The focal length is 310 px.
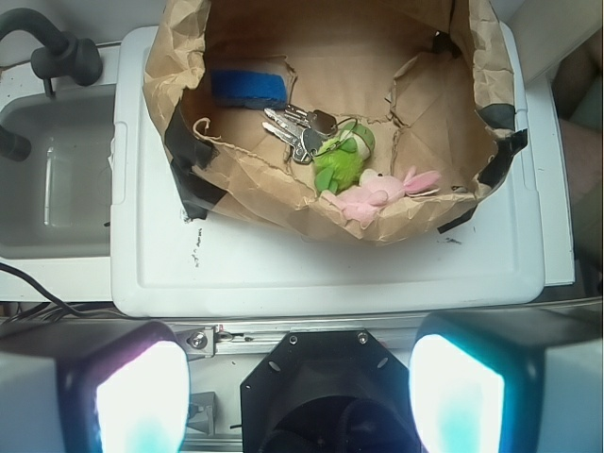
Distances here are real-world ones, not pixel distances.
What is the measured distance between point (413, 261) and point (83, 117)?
0.39 m

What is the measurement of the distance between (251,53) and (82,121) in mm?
209

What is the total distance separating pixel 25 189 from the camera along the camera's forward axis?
0.34m

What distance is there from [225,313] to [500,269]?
0.26m

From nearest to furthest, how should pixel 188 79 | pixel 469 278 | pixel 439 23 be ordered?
1. pixel 188 79
2. pixel 439 23
3. pixel 469 278

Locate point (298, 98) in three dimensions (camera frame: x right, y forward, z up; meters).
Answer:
(0.011, 0.301, 0.129)

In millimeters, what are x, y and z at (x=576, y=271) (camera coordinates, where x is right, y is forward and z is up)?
(288, 284, -40)

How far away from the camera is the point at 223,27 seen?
27.4 cm

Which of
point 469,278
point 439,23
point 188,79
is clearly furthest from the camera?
point 469,278

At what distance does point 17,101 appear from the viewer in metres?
0.32

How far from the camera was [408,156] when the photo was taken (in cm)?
29.4

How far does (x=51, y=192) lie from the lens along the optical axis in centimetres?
35.4

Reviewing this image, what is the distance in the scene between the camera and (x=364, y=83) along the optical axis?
30.1cm

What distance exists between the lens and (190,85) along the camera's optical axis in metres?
0.18

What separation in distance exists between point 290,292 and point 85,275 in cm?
20.1

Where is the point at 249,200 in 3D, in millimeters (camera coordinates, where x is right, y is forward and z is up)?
(-22, 187, 18)

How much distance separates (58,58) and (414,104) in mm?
351

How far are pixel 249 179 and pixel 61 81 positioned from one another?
0.30 m

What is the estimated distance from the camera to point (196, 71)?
0.630 feet

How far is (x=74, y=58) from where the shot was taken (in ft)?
0.94

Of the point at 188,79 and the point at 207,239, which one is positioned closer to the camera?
the point at 188,79

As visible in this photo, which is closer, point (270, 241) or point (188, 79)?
point (188, 79)
